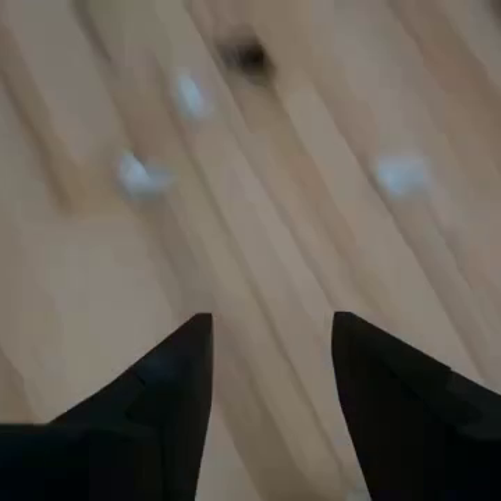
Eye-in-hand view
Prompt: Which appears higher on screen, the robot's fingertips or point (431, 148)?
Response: point (431, 148)

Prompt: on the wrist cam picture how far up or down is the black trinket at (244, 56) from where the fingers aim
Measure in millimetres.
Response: up 71

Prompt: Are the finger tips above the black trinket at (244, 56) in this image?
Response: no

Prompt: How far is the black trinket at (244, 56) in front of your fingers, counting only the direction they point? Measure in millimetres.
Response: 222

